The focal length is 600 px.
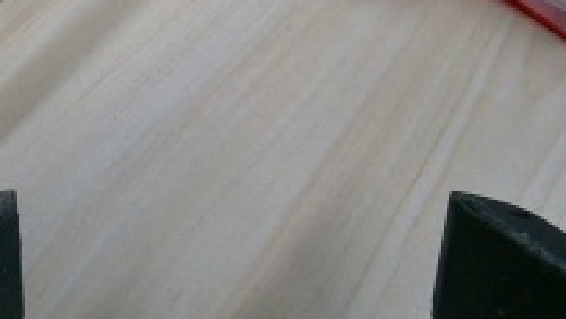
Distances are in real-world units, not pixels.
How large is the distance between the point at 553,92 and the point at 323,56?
0.066 meters

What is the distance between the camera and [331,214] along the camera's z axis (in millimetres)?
150

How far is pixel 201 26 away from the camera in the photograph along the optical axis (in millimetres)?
167

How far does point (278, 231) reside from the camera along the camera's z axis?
0.144m

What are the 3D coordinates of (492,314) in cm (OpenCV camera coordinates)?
(2.9, 2.2, 9.1)

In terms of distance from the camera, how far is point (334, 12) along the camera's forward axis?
0.592 ft

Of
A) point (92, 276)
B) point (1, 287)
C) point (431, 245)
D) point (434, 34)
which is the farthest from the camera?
point (434, 34)

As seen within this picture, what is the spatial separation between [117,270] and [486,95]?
0.112 meters

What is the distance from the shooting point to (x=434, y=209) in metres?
0.157

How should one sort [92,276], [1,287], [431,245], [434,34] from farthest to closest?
[434,34] > [431,245] > [92,276] > [1,287]

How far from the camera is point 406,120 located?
0.551ft

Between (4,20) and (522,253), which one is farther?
(4,20)

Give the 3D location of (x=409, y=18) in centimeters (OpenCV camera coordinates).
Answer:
(3.5, -4.1, 18.6)

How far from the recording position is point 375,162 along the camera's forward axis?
0.524 ft

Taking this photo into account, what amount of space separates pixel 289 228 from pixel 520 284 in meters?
0.067

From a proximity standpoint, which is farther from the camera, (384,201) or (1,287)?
(384,201)

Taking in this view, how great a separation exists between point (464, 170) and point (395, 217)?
2.5 centimetres

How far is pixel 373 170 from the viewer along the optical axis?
0.158 metres

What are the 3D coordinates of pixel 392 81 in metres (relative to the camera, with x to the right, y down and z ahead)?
(0.029, -0.021, 0.173)

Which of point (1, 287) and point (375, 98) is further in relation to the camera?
point (375, 98)

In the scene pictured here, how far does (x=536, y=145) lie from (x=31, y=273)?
5.28 inches

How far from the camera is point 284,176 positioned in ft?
0.497

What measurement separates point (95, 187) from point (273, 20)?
2.80 inches
